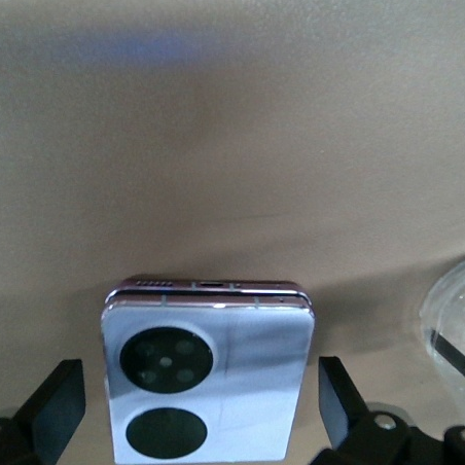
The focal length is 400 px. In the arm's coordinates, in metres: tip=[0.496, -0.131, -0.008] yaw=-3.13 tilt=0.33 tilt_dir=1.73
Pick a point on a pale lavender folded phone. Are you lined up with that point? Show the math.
Pale lavender folded phone: pixel (207, 378)
Going straight down, the gripper lands at: (201, 364)
Gap right in the picture ≈ 0.002 m
Gap up in the picture ≈ 0.004 m
Picture right, in the arm's axes = (cos(yaw), sin(yaw)) = (cos(-3.13), sin(-3.13)) = (-1.000, -0.012)
Picture up, in the arm's axes = (-sin(yaw), cos(yaw)) = (0.012, -1.000)
Move = gap right × picture right + gap up × picture up = 0.002 × (-1.000, -0.012) + 0.004 × (0.012, -1.000) = (-0.002, -0.004) m
Target = tip + move = (0.496, -0.131) + (-0.002, -0.004) = (0.494, -0.135) m
Distance to move = √((-0.002)² + (-0.004)²) = 0.004 m
Lined up (within 0.02 m)? 0.004 < 0.02, so yes
